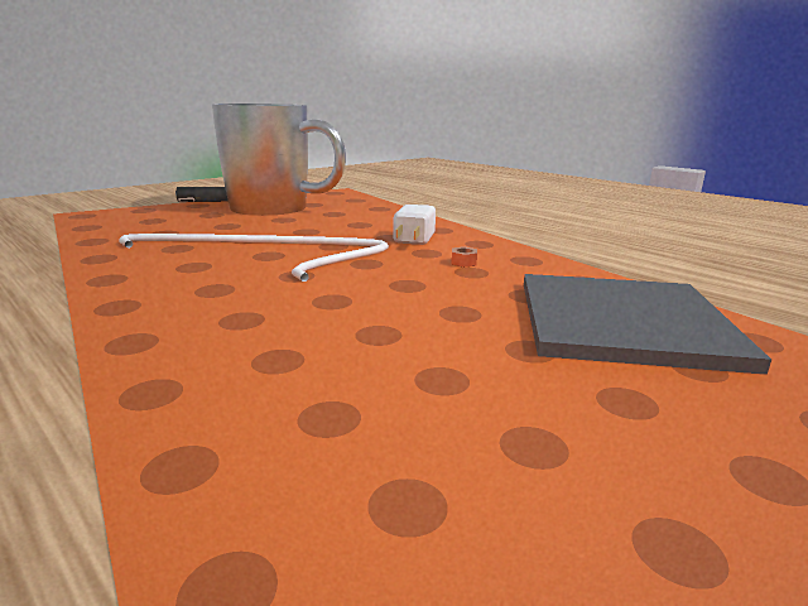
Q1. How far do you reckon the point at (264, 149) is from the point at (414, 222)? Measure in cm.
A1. ~15.5 cm

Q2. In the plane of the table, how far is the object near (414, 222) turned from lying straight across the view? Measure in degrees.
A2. ~78°

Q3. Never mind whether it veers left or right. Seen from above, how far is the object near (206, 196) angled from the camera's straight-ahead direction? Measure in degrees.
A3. ~81°

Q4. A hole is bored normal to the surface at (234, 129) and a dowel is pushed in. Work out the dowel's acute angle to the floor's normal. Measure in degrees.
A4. ~89°

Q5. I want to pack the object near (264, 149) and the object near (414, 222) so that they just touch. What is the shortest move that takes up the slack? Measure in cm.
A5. ~8.2 cm

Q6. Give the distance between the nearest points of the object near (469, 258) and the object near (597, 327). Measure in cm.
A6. ~4.1 cm

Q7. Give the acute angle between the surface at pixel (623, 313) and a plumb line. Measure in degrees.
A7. ~90°

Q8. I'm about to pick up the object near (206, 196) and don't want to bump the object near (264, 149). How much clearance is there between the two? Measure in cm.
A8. ~1.0 cm

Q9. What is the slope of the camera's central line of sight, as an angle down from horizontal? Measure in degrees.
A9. ~22°

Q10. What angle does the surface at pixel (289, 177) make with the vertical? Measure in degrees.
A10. ~5°

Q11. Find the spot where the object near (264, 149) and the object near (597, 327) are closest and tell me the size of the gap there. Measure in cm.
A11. ~21.7 cm

